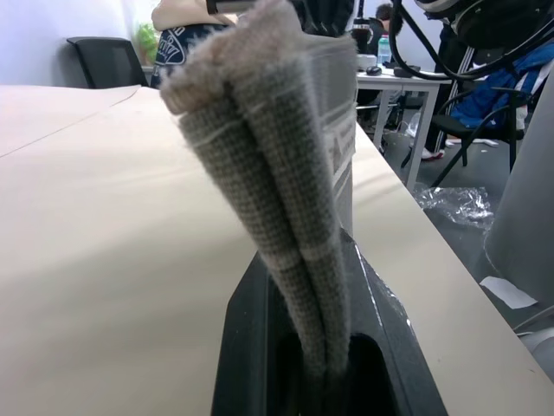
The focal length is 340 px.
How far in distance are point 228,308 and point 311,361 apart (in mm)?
19

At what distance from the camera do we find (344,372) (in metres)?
0.061

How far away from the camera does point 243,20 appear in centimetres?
6.1

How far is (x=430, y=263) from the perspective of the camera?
0.217 meters

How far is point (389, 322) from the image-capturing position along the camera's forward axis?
0.063 metres

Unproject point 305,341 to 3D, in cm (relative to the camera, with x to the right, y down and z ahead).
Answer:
(0.5, 2.3, 6.0)

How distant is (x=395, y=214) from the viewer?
0.274 metres

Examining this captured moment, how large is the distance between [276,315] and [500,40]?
0.329m

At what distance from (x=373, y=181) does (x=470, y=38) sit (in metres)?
0.147

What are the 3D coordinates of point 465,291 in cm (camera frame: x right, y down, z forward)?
(10.8, 4.7, 19.5)

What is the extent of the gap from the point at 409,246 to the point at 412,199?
0.262 ft

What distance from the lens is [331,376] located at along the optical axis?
0.201 feet

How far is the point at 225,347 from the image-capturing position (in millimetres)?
60

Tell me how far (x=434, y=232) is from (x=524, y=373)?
0.117 metres

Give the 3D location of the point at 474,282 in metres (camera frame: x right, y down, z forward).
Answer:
(0.117, 0.044, 0.201)

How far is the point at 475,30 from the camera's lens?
0.935ft

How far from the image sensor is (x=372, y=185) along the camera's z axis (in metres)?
0.324
